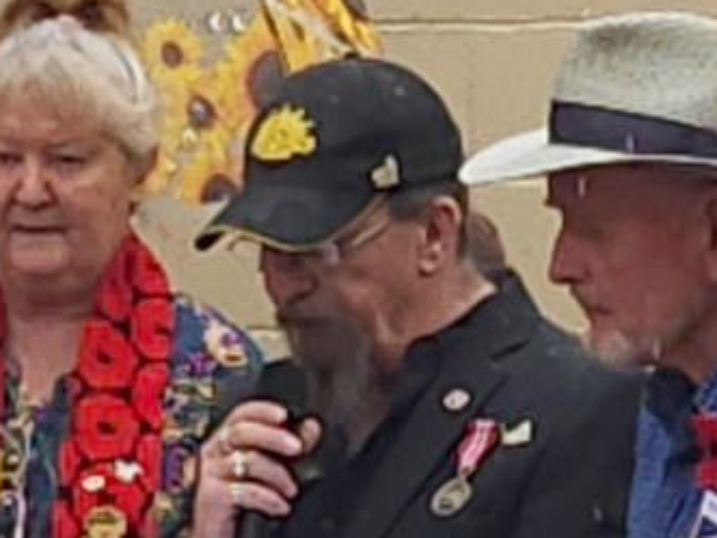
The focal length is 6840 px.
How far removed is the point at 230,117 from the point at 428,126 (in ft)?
4.06

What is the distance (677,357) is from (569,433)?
3.29 ft

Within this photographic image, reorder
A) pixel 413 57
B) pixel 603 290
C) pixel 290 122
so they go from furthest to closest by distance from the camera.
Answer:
1. pixel 413 57
2. pixel 290 122
3. pixel 603 290

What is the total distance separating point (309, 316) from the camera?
25.4ft

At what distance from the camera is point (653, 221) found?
6.62 meters

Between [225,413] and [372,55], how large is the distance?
1.89ft

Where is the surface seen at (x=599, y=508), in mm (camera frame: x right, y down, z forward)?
(268, 267, 7608)

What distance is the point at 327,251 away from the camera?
769 cm

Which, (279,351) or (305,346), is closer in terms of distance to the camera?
(305,346)

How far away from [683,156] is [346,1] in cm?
220

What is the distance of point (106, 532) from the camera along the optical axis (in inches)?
328

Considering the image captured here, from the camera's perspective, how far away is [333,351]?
25.4ft

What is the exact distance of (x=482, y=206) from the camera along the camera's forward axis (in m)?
11.4

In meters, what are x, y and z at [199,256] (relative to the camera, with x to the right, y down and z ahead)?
(-0.27, -0.02, 11.63)

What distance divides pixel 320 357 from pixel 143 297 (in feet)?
2.68

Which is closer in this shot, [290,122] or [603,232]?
[603,232]

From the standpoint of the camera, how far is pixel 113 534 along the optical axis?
8319mm

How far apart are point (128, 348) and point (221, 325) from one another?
0.94 feet

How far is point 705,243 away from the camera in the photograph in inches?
261

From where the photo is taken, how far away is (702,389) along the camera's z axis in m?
6.62

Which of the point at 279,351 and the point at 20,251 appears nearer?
the point at 20,251

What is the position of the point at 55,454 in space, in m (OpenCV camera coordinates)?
(-0.37, 0.23, 8.43)

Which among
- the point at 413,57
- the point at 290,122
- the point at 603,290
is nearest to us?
the point at 603,290
